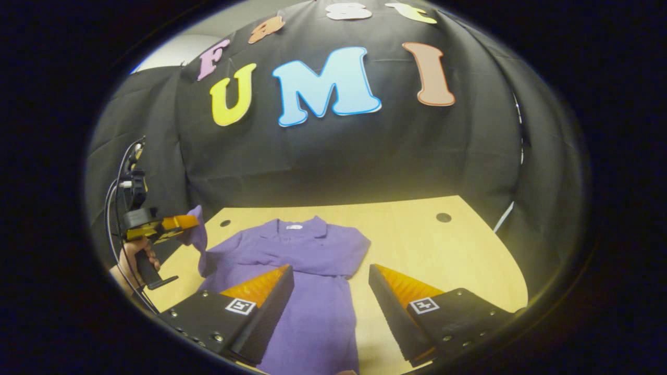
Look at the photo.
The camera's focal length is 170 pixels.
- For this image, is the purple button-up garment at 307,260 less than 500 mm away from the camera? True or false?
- true
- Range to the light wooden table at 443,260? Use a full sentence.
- Seen from the camera, the light wooden table at 443,260 lies at a depth of 282 mm.
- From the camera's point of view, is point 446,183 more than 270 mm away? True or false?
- true
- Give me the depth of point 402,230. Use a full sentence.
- The camera is separated from point 402,230 by 409 mm.
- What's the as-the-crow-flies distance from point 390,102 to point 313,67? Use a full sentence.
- The Euclidean distance from point 390,102 to point 313,67 measures 282 mm.
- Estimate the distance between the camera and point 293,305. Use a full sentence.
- By my estimate, point 293,305 is 234 mm from the camera.
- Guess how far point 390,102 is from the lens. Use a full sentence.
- Point 390,102 is at a depth of 404 mm.
